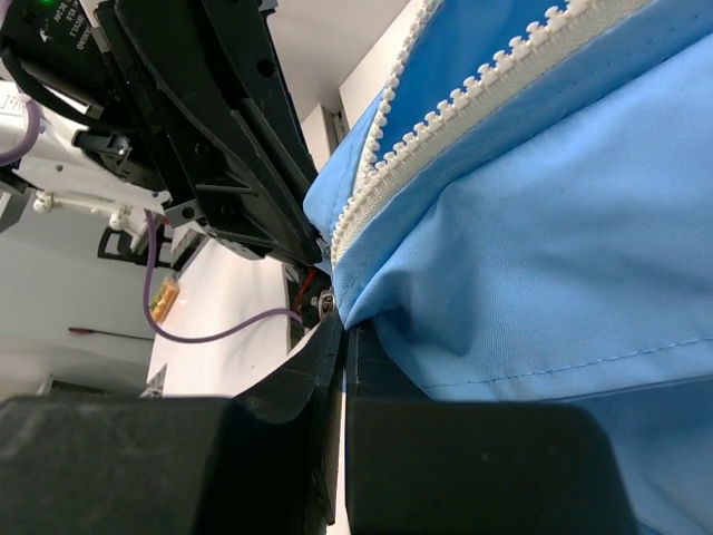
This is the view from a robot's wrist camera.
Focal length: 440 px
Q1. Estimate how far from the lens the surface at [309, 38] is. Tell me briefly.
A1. 64.3 cm from the camera.

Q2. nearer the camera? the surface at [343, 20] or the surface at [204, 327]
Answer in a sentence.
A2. Pretty sure it's the surface at [343, 20].

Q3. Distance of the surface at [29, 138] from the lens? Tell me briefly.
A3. Roughly 34.8 cm.

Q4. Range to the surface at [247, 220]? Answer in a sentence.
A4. It's about 20.3 cm away.

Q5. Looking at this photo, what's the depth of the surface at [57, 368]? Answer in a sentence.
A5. That's 227.2 cm.

